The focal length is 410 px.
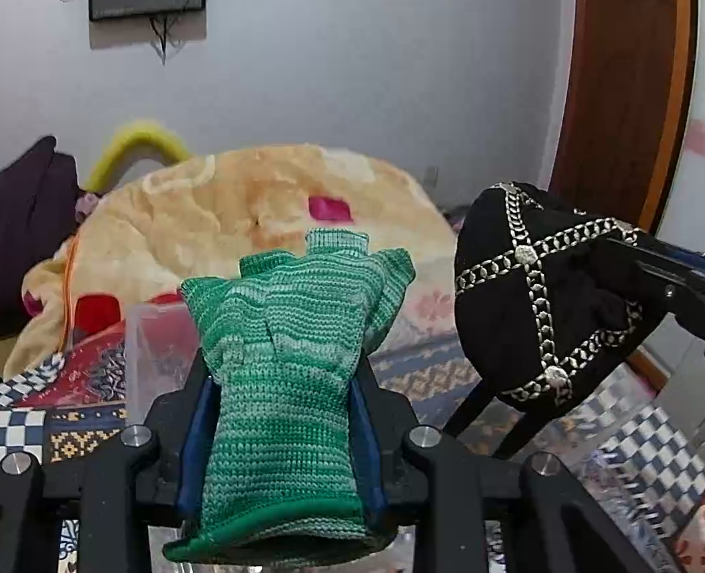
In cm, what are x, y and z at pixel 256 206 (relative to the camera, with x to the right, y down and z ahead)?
(-17.0, -14.4, 71.0)

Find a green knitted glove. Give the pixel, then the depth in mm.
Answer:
[291,359], 96 mm

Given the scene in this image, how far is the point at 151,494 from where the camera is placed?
2.45 inches

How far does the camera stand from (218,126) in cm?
136.3

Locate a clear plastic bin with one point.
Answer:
(158, 352)

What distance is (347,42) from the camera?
4.524ft

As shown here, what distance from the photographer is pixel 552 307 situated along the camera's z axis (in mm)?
139

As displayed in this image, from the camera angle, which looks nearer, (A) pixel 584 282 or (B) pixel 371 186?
(A) pixel 584 282

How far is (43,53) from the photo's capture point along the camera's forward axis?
917mm

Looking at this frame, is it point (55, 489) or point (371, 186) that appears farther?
point (371, 186)

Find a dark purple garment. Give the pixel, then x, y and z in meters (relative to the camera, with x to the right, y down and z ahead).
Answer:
(18, 239), at (-0.580, -0.073, 0.539)

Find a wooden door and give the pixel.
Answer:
(618, 26)

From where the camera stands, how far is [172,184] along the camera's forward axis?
69.5 cm

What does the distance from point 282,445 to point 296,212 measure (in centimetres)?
66.0

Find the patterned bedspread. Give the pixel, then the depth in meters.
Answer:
[18, 426], 0.192 meters

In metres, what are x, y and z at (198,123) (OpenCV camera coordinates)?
(-0.545, -0.591, 1.325)

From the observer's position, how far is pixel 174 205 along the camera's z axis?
26.46 inches

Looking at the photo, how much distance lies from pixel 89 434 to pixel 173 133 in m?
1.358

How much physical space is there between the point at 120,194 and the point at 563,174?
2.252m

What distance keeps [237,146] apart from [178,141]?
22.9 cm

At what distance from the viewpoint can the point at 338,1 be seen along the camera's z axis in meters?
1.271
